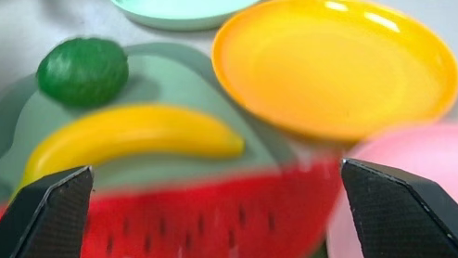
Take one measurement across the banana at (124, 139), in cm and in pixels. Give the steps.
Actual size: about 13.3 cm
Edges: (30, 155), (223, 124)
Size in the image = sqrt((223 - 30)^2 + (155 - 124)^2) = 195 px
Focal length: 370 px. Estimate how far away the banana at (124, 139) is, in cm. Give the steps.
Depth = focal length * actual size / size in the image = 370 * 13.3 / 195 = 25.2 cm
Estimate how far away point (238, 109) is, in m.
0.287
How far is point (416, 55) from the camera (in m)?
0.301
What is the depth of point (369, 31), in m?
0.335
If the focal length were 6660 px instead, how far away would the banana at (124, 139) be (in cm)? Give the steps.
Depth = focal length * actual size / size in the image = 6660 * 13.3 / 195 = 454.2 cm
